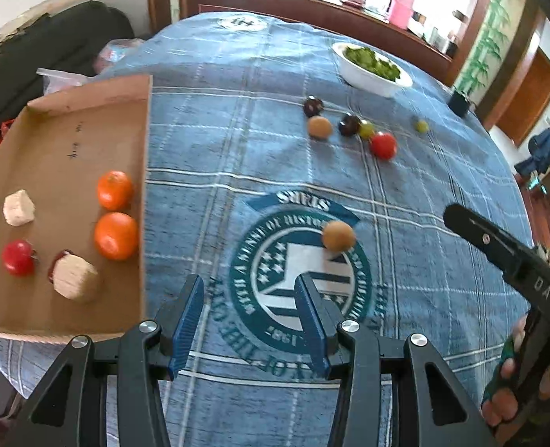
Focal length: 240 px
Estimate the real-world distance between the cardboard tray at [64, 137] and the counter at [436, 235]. 45.4 centimeters.
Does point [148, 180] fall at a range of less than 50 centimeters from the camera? Yes.
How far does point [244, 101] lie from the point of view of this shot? 28.2 centimeters.
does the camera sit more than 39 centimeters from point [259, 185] No.
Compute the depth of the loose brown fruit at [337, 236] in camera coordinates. 18.6 centimeters.
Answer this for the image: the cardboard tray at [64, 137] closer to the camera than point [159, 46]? Yes.
